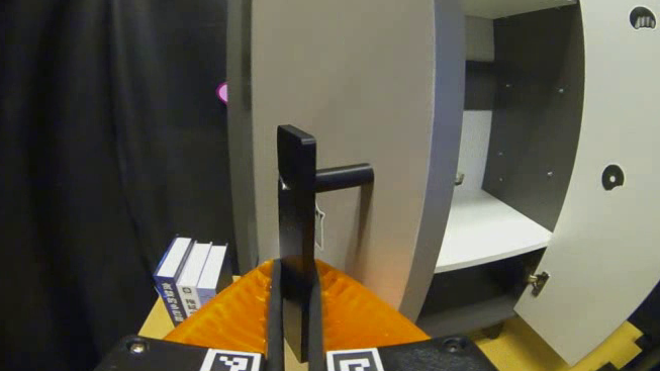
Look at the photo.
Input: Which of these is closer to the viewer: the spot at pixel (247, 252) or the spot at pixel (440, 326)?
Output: spot at pixel (247, 252)
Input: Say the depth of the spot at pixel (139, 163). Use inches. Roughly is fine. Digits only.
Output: 28
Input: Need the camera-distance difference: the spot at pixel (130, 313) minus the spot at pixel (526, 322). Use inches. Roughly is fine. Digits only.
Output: 9
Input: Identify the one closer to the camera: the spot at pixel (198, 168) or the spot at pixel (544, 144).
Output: spot at pixel (544, 144)
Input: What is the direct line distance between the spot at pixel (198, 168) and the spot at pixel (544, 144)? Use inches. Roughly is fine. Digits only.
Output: 30
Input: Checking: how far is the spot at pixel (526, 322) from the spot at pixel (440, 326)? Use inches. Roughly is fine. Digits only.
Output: 8
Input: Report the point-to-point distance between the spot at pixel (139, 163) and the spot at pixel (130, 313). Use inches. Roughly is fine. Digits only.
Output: 21
